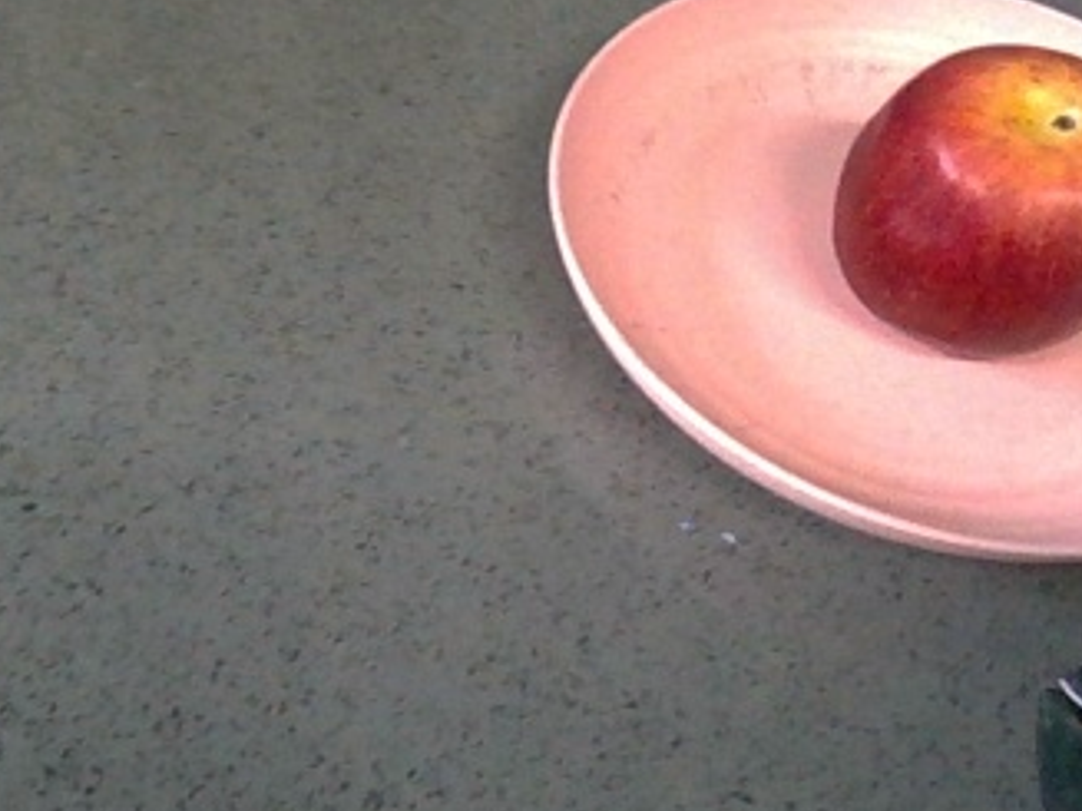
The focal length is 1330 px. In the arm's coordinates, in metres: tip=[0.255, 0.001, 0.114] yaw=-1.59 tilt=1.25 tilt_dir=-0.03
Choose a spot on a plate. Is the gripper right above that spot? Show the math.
Plate: at (742, 249)
Spot straight below the gripper: below the picture
Error right in the picture ≈ 0.107 m
Error up in the picture ≈ 0.245 m
Picture right, in the arm's axes = (cos(yaw), sin(yaw)) = (cos(-1.59), sin(-1.59)) = (-0.019, -1.000)
Picture up, in the arm's axes = (-sin(yaw), cos(yaw)) = (1.000, -0.019)
Move = error right × picture right + error up × picture up = 0.107 × (-0.019, -1.000) + 0.245 × (1.000, -0.019) = (0.243, -0.112) m
Target = tip + move = (0.255, 0.001) + (0.243, -0.112) = (0.498, -0.111) m
Distance to move = √(0.243² + (-0.112)²) = 0.268 m
Lined up (within 0.02 m)? 0.268 ≥ 0.02, so no
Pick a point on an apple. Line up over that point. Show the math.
Apple: at (997, 196)
Spot straight below the gripper: below the picture
Error right in the picture ≈ 0.149 m
Error up in the picture ≈ 0.206 m
Picture right, in the arm's axes = (cos(yaw), sin(yaw)) = (cos(-1.59), sin(-1.59)) = (-0.019, -1.000)
Picture up, in the arm's axes = (-sin(yaw), cos(yaw)) = (1.000, -0.019)
Move = error right × picture right + error up × picture up = 0.149 × (-0.019, -1.000) + 0.206 × (1.000, -0.019) = (0.203, -0.153) m
Target = tip + move = (0.255, 0.001) + (0.203, -0.153) = (0.458, -0.152) m
Distance to move = √(0.203² + (-0.153)²) = 0.254 m
Lined up to begin with (within 0.02 m)? 0.254 ≥ 0.02, so no
